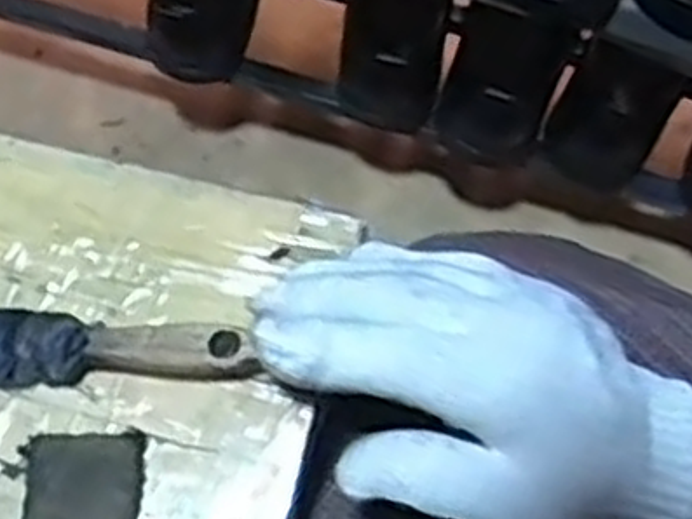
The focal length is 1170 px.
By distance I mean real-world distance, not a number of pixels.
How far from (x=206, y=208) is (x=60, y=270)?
0.07 metres

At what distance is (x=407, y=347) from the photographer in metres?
0.40

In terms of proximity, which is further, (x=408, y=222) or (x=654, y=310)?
(x=408, y=222)

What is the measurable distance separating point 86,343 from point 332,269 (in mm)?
96

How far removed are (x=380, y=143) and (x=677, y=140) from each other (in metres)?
0.27

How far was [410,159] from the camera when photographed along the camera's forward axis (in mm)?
1011

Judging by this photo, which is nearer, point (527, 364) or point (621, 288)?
point (527, 364)

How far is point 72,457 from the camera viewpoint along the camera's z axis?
43.4cm

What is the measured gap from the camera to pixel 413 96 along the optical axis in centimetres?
87.2

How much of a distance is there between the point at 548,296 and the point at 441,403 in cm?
6.2

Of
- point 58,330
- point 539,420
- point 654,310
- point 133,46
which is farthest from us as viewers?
point 133,46

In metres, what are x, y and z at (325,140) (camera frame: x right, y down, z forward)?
(-0.018, -0.105, 1.024)

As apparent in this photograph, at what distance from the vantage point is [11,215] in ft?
1.56

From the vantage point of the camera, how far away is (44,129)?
1.05 meters

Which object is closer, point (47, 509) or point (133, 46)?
point (47, 509)

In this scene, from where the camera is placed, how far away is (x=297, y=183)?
103.0 centimetres

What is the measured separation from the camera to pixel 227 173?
3.359ft

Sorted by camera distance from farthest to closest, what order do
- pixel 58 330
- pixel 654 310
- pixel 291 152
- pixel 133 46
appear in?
pixel 291 152
pixel 133 46
pixel 654 310
pixel 58 330

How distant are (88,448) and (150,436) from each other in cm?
2.5

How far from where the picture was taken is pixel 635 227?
1.01 m

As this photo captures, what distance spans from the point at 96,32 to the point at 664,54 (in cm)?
44.8

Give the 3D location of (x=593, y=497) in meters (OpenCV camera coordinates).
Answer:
(0.081, 0.078, 0.405)

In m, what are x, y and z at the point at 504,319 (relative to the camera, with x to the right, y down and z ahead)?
(0.055, 0.021, 0.418)
